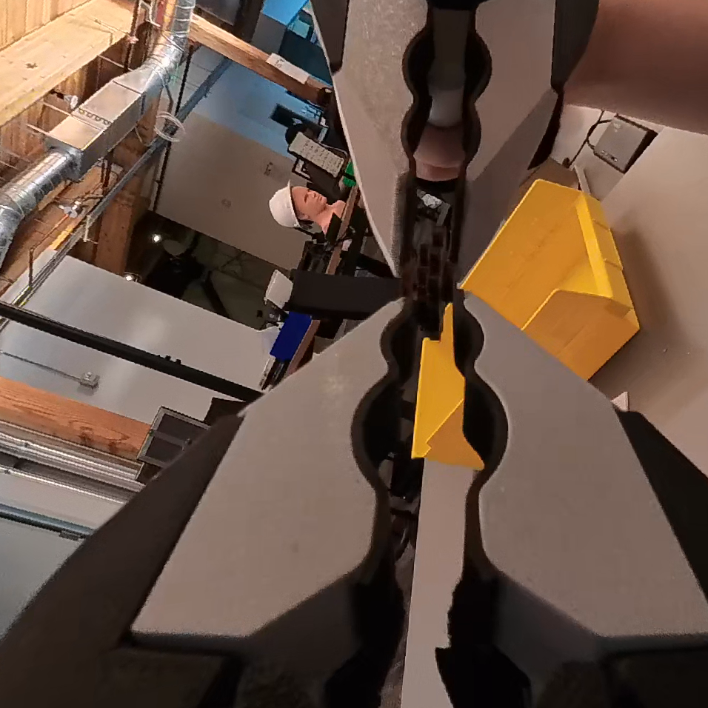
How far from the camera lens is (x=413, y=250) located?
15.8cm

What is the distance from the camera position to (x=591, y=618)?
6.2cm

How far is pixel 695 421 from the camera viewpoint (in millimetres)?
414

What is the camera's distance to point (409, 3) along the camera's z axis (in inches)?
7.32

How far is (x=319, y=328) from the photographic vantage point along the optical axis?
108.37 inches
